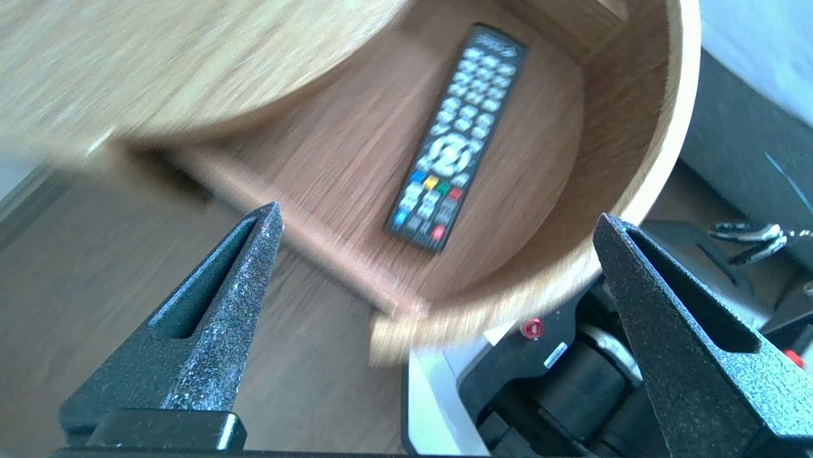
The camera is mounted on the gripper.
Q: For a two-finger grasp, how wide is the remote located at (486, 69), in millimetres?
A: 49 mm
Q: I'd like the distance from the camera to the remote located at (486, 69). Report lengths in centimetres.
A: 32.9 cm
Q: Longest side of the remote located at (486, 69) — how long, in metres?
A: 0.187 m
